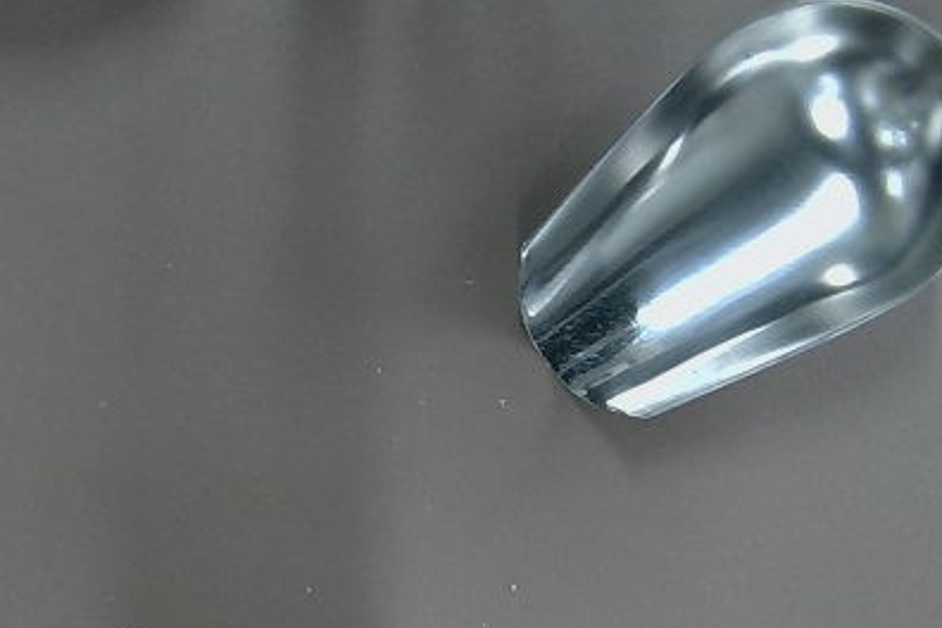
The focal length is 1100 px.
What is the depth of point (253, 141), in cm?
38.5
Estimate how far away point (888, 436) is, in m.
0.36
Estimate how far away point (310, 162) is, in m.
0.38
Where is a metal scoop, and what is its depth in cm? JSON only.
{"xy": [805, 177], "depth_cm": 34.2}
